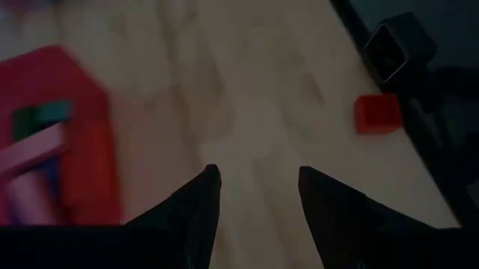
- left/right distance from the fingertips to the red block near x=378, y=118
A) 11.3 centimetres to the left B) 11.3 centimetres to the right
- B
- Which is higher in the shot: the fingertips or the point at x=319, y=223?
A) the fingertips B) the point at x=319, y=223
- A
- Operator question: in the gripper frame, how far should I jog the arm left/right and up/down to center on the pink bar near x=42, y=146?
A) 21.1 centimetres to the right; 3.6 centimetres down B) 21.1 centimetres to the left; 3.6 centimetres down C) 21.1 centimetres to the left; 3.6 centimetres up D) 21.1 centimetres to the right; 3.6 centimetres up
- B
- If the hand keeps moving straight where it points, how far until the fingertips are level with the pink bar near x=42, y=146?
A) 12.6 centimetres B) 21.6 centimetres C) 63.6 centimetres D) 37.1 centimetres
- A
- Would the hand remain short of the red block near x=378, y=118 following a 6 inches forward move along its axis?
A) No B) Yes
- A
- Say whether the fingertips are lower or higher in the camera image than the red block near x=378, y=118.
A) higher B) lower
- B
